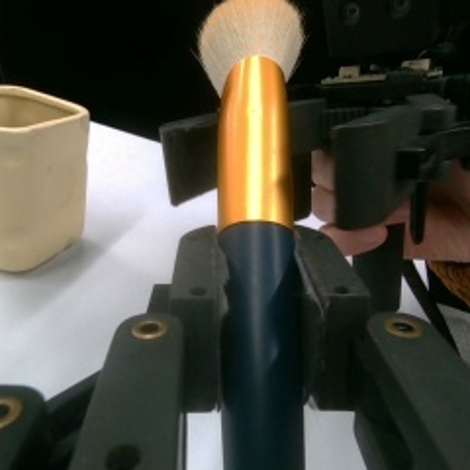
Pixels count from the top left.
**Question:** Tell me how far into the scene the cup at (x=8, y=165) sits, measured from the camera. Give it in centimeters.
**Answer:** Roughly 25.4cm

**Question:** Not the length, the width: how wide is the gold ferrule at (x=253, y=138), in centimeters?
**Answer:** Roughly 1.6cm

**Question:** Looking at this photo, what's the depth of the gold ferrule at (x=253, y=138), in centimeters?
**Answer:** Roughly 9.2cm

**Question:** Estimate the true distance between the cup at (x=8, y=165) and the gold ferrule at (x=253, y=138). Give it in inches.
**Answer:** Roughly 8.3in

